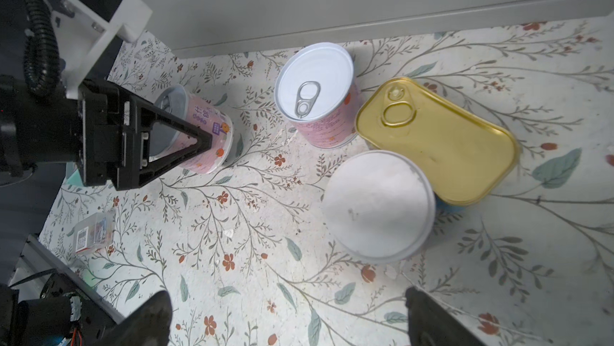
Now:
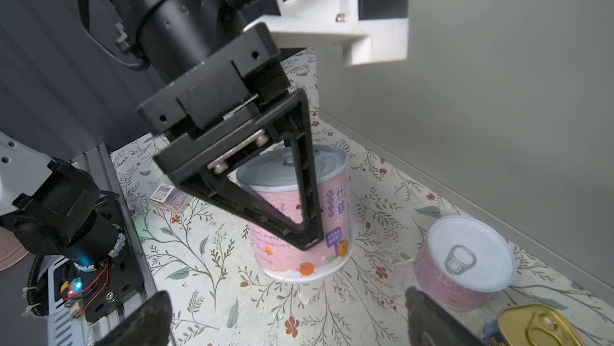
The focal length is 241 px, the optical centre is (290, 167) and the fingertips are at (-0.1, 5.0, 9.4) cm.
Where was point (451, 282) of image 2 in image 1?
[307, 124]
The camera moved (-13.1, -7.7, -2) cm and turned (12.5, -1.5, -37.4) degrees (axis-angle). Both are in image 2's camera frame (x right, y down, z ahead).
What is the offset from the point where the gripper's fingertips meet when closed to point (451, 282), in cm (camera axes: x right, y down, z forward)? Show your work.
Same point in image 1: (307, 124)
Lens distortion: small
Corrected for the turn = (307, 124) rotated by (-12.5, 1.5, 37.4) degrees = (319, 194)
Disparity in x = 319 - 451 = -132 px
Pixels from centre = 319 - 290 = 29 px
Depth = (focal length * move right - pixels from centre * move ahead) / disparity = (241 * (-13.1) - 29 * (-2)) / (-132) = (-3157.1 - (-58)) / (-132) = -3099.1 / (-132) = 23.5 cm
Right of the camera ≈ 15.8 cm
Down from the camera ≈ 10.5 cm
From the fingertips = (right, down, depth) - fingertips = (15.8, 10.5, 23.5) - (-0.1, 5.0, 9.4) = (15.9, 5.5, 14.1) cm
Between the fingers? no
